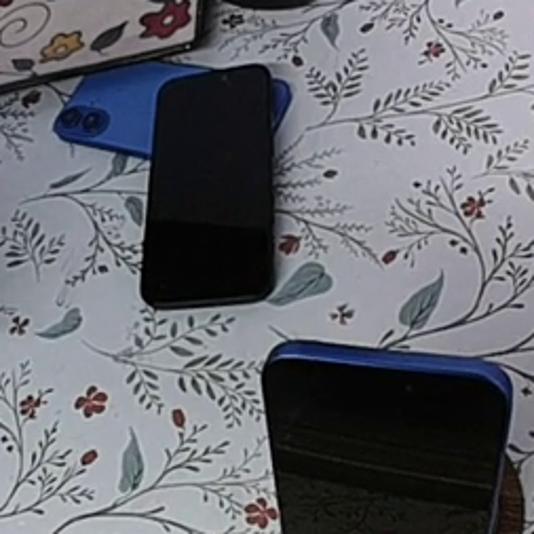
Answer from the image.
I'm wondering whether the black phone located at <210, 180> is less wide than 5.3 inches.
Yes.
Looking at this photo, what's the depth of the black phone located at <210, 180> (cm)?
Looks like 39.1 centimeters.
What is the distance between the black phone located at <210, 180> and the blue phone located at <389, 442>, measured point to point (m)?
Straight line: 0.220 meters.
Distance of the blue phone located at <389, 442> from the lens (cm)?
Maybe 19.1 centimeters.
